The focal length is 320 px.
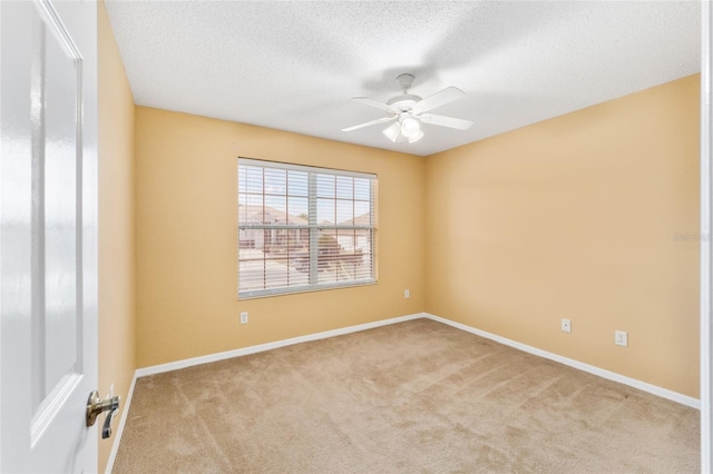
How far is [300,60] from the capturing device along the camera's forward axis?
2.21 m

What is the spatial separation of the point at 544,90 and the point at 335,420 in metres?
3.07

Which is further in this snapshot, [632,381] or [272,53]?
[632,381]

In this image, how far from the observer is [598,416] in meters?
2.29

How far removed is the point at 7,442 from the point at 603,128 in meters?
3.87

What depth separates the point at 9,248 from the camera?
0.39 meters

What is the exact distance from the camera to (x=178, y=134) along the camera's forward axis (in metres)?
3.11

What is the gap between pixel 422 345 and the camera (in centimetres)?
369

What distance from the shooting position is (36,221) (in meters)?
0.47

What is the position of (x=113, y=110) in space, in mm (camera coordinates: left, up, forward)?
(1454, 755, 1912)

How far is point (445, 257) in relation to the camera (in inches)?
181

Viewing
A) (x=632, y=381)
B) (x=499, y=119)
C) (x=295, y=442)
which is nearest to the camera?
(x=295, y=442)

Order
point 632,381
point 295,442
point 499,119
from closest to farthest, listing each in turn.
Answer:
point 295,442 → point 632,381 → point 499,119

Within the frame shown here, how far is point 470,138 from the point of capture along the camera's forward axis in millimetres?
4012

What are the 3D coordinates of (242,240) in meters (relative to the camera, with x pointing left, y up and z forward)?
(1.25, -0.04, 3.51)

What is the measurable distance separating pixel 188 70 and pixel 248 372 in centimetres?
258

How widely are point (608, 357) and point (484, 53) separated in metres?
2.82

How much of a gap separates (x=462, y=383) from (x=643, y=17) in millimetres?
2777

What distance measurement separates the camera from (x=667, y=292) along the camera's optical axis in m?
2.55

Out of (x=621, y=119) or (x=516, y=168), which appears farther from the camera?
(x=516, y=168)

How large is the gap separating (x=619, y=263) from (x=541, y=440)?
1751mm

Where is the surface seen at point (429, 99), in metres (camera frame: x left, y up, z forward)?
(-0.50, 0.94, 2.18)
